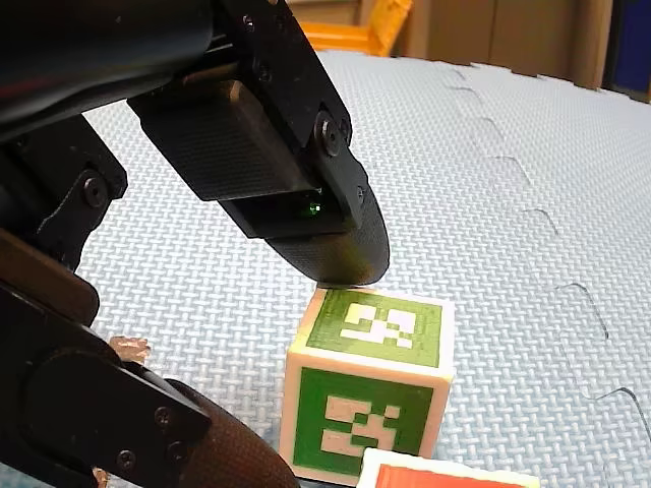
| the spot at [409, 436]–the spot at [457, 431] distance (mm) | 36 |
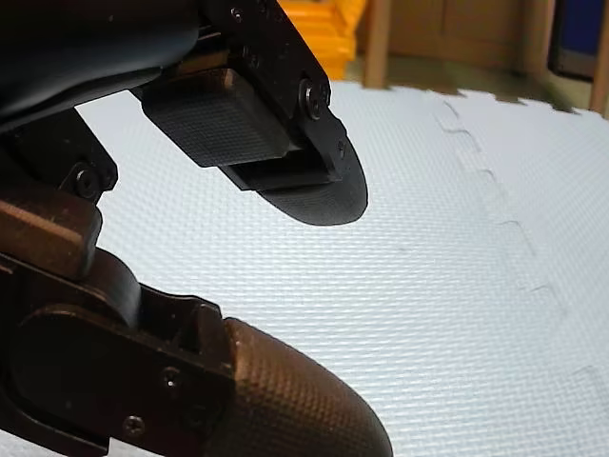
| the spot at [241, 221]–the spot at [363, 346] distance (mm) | 100 |
